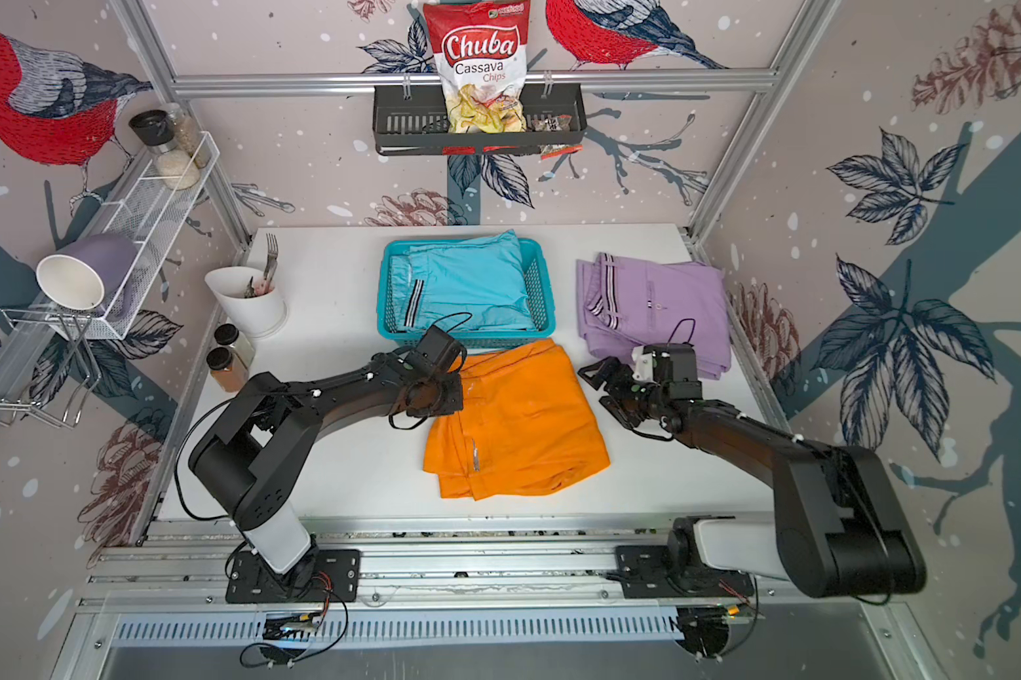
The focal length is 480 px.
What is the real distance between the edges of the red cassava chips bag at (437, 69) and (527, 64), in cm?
16.1
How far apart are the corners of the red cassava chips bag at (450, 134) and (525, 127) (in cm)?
14.2
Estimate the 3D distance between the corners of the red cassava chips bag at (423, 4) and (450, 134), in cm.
21.8
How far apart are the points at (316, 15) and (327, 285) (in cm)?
57.4
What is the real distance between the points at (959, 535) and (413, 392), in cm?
76.8
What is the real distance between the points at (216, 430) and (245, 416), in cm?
3.3
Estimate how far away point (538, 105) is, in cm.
94.0
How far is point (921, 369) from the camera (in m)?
0.69
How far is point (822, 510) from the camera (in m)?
0.44
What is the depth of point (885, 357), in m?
0.74
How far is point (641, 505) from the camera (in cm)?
79.8
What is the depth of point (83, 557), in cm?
75.3
